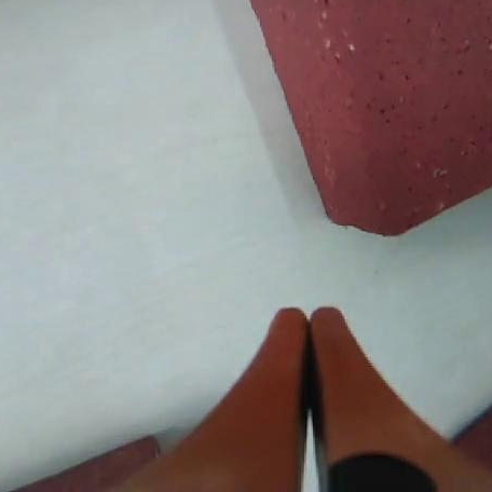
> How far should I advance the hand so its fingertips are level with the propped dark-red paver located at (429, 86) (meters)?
Roughly 0.074 m
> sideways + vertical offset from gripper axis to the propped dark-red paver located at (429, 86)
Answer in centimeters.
Right 3.9 cm, up 4.8 cm
